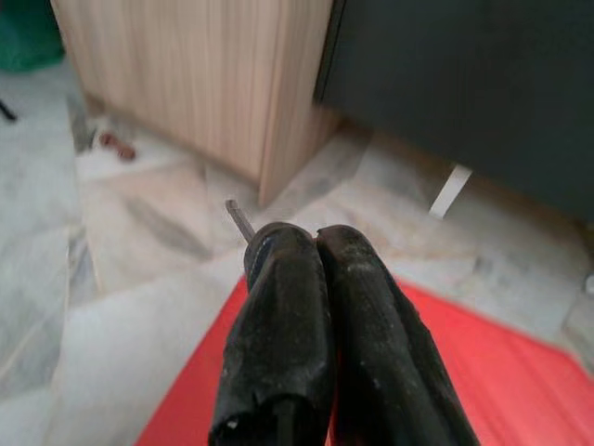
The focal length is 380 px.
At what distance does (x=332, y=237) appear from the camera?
85 millimetres

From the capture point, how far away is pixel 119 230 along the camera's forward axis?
0.774 meters

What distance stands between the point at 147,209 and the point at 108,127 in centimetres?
30.9

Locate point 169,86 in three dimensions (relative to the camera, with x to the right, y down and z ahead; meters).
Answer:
(-0.262, -0.270, 0.770)

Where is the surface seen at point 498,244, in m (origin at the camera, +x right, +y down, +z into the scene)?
(0.504, 0.068, 0.921)

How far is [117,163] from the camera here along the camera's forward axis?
0.892 meters

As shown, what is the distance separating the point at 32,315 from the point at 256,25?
61.4 centimetres

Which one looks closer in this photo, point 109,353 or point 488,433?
point 488,433

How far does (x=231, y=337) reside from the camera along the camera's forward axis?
0.198 feet

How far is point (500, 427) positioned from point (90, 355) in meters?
0.614

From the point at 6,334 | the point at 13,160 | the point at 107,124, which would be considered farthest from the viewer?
the point at 107,124

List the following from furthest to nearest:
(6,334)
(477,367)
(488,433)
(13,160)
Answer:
1. (13,160)
2. (6,334)
3. (477,367)
4. (488,433)

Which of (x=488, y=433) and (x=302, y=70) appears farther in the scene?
(x=302, y=70)

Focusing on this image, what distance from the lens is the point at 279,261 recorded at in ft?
0.225

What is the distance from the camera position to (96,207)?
2.634ft

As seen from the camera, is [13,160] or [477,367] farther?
[13,160]

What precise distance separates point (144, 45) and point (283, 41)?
1.046ft

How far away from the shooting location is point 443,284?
819 mm

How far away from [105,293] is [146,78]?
44.6 centimetres

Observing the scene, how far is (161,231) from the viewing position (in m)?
0.788

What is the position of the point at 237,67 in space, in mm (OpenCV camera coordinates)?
(-103, -263, 652)

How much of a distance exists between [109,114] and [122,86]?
197mm

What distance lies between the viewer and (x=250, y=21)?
0.586 meters
